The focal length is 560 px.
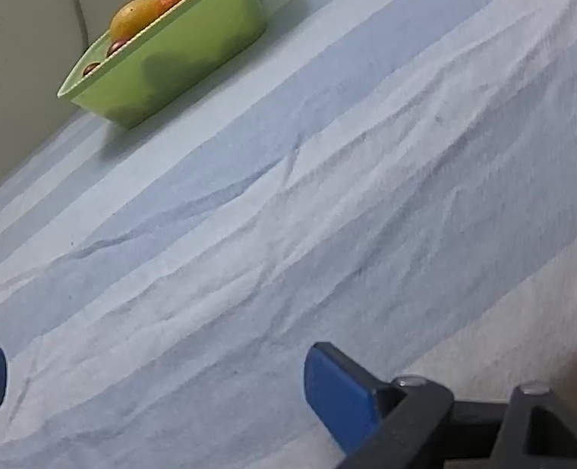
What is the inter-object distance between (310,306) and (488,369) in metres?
0.066

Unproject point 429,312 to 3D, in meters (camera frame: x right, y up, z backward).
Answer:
(0.041, -0.022, -0.158)

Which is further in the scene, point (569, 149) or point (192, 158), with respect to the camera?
point (192, 158)

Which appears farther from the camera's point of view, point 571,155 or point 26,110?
point 26,110

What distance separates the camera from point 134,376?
0.203 metres

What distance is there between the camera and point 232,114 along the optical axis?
30.9 cm

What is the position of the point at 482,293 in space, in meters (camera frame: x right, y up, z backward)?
(0.056, -0.017, -0.153)

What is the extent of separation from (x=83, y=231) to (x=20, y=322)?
6.7 cm

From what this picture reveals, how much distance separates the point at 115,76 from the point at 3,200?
0.235 m

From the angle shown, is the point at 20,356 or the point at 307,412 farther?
the point at 20,356

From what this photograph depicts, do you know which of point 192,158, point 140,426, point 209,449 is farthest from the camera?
point 192,158

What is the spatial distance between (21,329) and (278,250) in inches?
6.34

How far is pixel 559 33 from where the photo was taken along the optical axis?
0.651 ft

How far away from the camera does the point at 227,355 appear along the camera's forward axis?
186mm

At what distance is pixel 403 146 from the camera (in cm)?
21.1

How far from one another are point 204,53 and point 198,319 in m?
0.222

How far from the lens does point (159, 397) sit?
0.619ft

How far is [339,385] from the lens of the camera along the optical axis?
11.4 centimetres

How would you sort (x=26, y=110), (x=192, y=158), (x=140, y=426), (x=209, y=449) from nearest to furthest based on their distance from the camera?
(x=209, y=449) < (x=140, y=426) < (x=192, y=158) < (x=26, y=110)

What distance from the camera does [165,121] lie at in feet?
1.200

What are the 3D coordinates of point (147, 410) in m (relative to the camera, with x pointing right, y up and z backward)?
(-0.047, -0.063, -0.186)

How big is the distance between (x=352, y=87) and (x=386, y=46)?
0.031 meters

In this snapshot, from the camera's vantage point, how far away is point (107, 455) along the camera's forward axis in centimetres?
18.0
